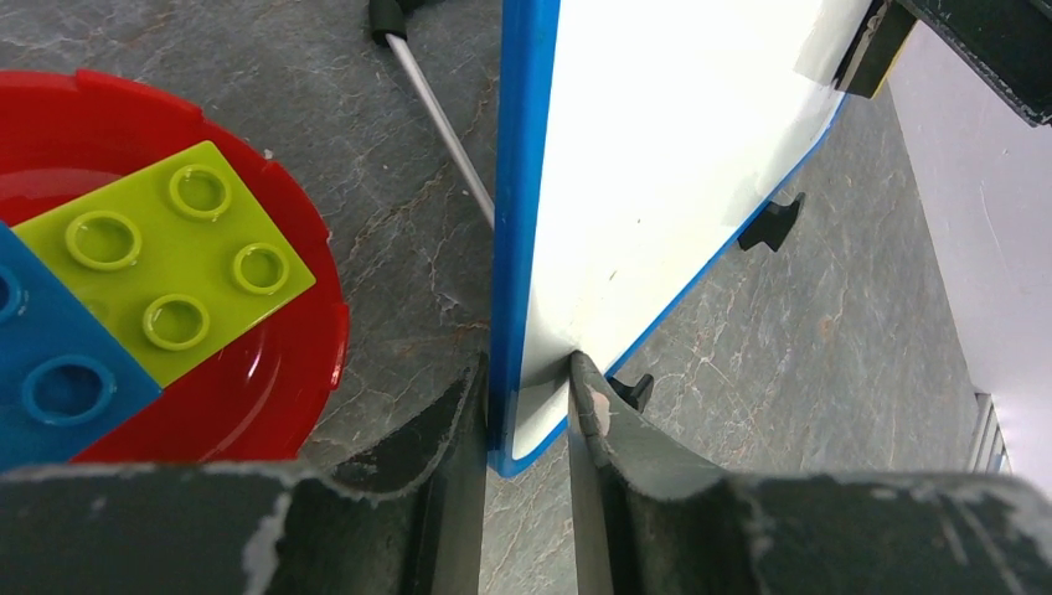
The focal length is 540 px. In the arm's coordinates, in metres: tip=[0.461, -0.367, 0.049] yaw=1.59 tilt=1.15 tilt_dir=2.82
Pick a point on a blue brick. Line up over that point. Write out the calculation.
Blue brick: pixel (78, 387)
Going straight down, the gripper lands at: (461, 369)
Offset right in the picture ≈ -0.094 m
Offset up in the picture ≈ -0.005 m
Picture right, in the arm's axes = (cos(yaw), sin(yaw)) = (cos(1.59), sin(1.59)) = (-0.019, 1.000)
Picture up, in the arm's axes = (-sin(yaw), cos(yaw)) = (-1.000, -0.019)
Move = offset right × picture right + offset up × picture up = -0.094 × (-0.019, 1.000) + (-0.005) × (-1.000, -0.019) = (0.007, -0.094) m
New position = tip + move = (0.461, -0.367) + (0.007, -0.094) = (0.468, -0.461) m
Distance to move = √(0.007² + (-0.094)²) = 0.094 m
Lined up before the move (within 0.02 m)? 0.094 ≥ 0.02, so no
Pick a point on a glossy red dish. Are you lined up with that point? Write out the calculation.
Glossy red dish: pixel (93, 124)
Going straight down, the gripper lands at: (461, 369)
Offset right in the picture ≈ -0.099 m
Offset up in the picture ≈ 0.046 m
Picture right, in the arm's axes = (cos(yaw), sin(yaw)) = (cos(1.59), sin(1.59)) = (-0.019, 1.000)
Picture up, in the arm's axes = (-sin(yaw), cos(yaw)) = (-1.000, -0.019)
Move = offset right × picture right + offset up × picture up = -0.099 × (-0.019, 1.000) + 0.046 × (-1.000, -0.019) = (-0.044, -0.100) m
New position = tip + move = (0.461, -0.367) + (-0.044, -0.100) = (0.417, -0.467) m
Distance to move = √((-0.044)² + (-0.100)²) = 0.109 m
Lined up (within 0.02 m)? 0.109 ≥ 0.02, so no
